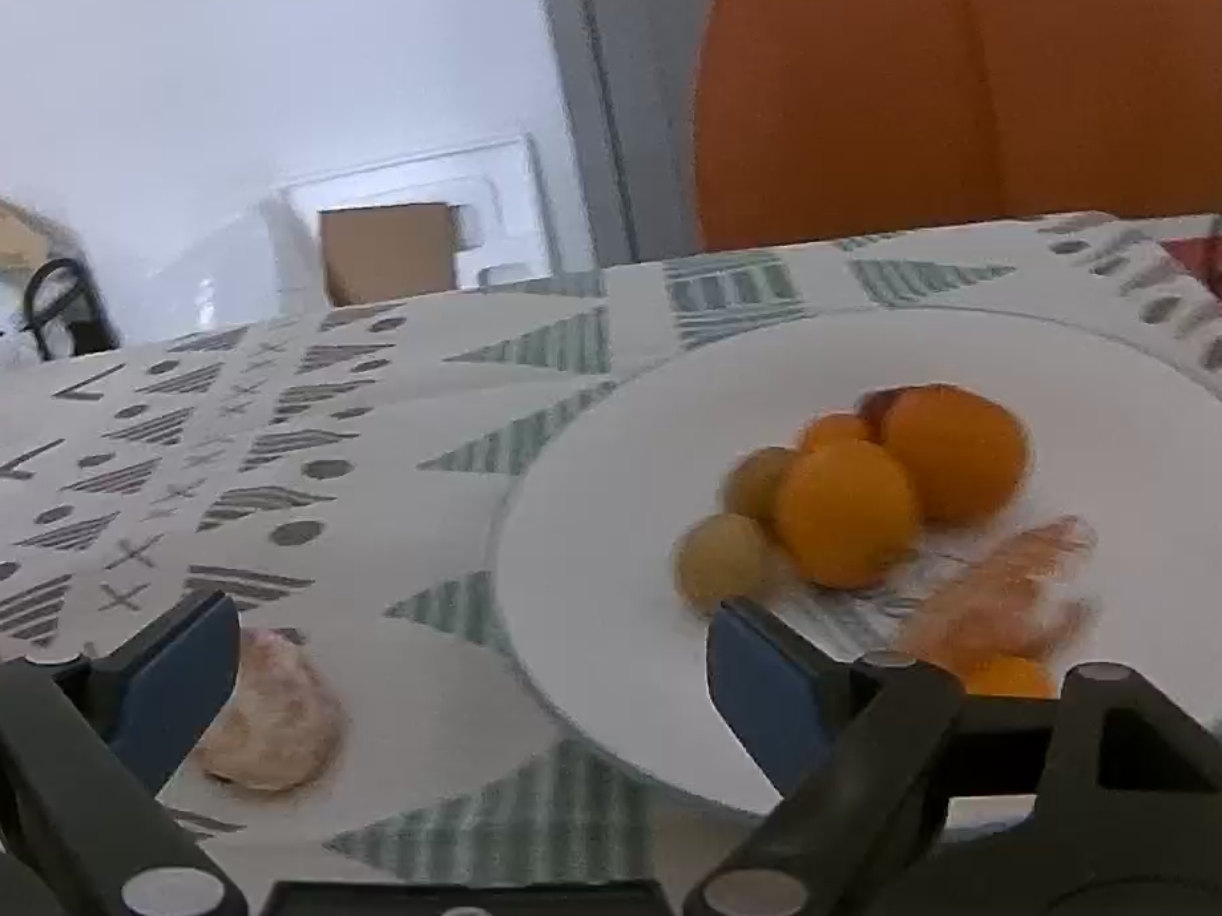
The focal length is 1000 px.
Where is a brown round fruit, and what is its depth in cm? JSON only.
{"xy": [722, 563], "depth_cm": 24.5}
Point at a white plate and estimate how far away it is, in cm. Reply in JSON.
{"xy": [1196, 569], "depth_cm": 18.9}
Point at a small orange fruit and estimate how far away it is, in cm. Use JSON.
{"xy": [849, 503], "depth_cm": 23.4}
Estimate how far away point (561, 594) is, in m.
0.242
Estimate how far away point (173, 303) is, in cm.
178.8
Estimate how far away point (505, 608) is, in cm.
22.6
